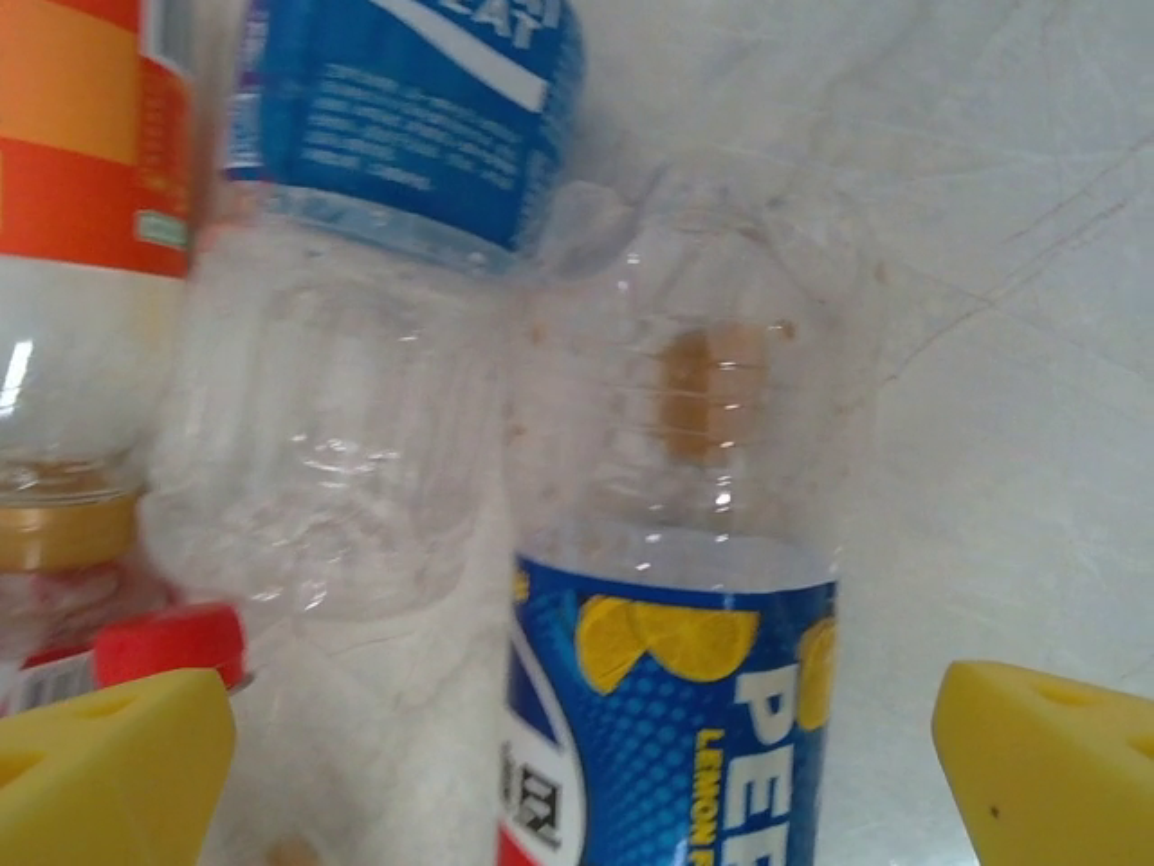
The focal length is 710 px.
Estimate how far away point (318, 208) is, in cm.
11.6
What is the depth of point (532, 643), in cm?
11.0
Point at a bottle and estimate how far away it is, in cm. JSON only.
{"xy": [695, 370], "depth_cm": 15.8}
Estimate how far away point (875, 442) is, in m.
0.147
